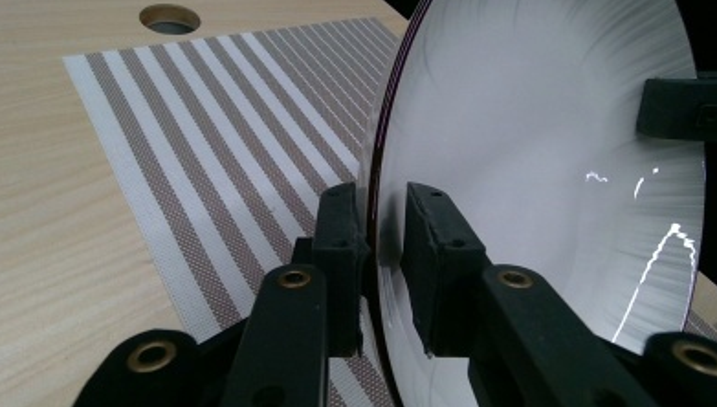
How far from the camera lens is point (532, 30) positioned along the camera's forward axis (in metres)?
0.128

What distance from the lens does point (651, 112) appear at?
0.166 meters

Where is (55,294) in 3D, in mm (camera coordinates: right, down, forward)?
(-144, 43, 185)

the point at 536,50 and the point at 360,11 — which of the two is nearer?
the point at 536,50

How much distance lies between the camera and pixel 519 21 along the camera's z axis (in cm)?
12.3

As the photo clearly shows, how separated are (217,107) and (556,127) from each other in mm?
228

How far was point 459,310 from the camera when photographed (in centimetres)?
7.7

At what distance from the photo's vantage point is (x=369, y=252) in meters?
0.084

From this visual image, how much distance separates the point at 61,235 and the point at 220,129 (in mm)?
117

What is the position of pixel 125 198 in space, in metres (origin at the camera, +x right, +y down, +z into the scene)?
(-0.134, -0.003, 0.224)

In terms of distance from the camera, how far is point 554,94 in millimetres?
151

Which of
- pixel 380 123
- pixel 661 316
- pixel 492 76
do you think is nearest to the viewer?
pixel 380 123

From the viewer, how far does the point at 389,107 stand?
8.9 centimetres

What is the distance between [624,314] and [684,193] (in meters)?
0.057

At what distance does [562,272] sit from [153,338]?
0.517ft

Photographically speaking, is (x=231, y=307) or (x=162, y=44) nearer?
(x=231, y=307)

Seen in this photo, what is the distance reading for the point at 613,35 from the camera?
0.148 meters

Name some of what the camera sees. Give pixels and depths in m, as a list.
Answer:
- placemat [226, 132]: 0.276 m
- plate [547, 143]: 0.158 m
